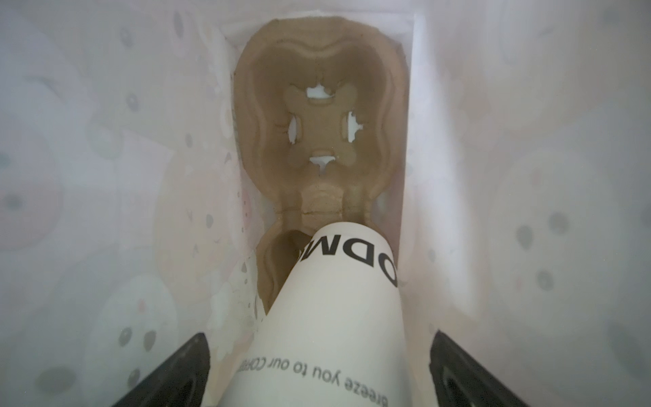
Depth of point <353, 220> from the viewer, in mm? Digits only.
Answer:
169
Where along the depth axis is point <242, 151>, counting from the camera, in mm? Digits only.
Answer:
165
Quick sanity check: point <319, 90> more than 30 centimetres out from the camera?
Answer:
no
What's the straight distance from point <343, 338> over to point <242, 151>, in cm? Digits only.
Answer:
13.3
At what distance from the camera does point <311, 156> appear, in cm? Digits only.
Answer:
17.4
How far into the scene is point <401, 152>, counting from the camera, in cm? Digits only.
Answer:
16.3
